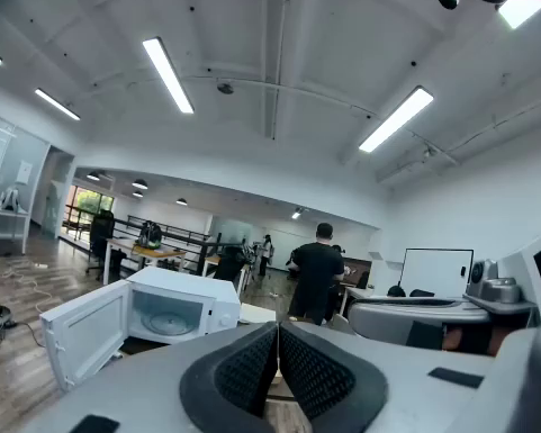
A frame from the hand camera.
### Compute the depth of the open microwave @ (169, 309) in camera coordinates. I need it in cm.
69.2

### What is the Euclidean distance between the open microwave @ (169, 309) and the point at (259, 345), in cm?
88.0

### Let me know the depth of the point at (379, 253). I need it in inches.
121.4

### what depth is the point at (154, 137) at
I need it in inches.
125.8

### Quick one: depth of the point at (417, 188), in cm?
260.5

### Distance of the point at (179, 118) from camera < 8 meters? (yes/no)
yes

